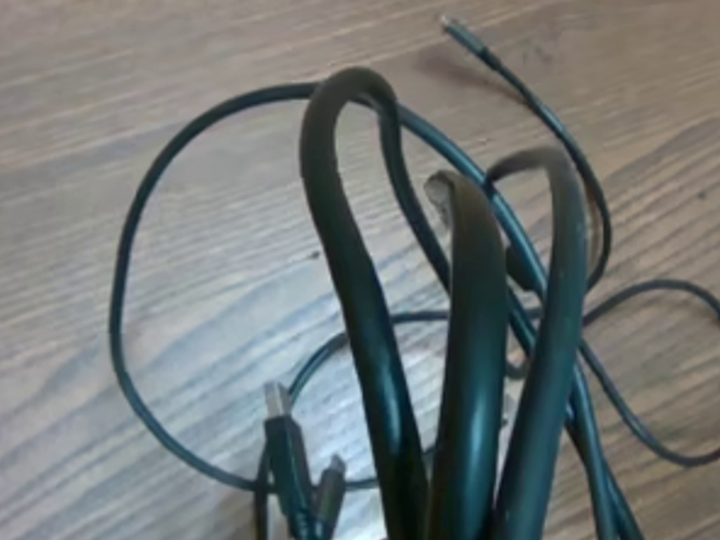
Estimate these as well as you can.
[request] Looking at this photo, what's the depth of the small plug seen at [293, 468]? Report lengths in centimetres.
[reply] About 34.3 centimetres.
[request] How much extra depth does pixel [679, 86] have over pixel [341, 339]? Report lengths in centimetres.
[reply] About 8.6 centimetres further away.
[request] What is the true 3D distance from the small plug seen at [293, 468] to pixel [699, 424]? Report lengths in centimetres.
[reply] It's about 20.1 centimetres.
[request] From where this photo was taken, how far away is pixel [23, 463]? Report lengths in centimetres.
[reply] 33.2 centimetres or so.
[request] i need the depth for pixel [96, 295]
Report lengths in centimetres.
[reply] It's roughly 36.2 centimetres from the lens.
[request] Could you estimate how far pixel [699, 424] is from the camera? Report lengths in centimetres.
[reply] Pixel [699, 424] sits about 37.7 centimetres away.
[request] how far is pixel [679, 86] from pixel [611, 448] in real life
Report lengths in centimetres.
[reply] Somewhere around 22.6 centimetres.
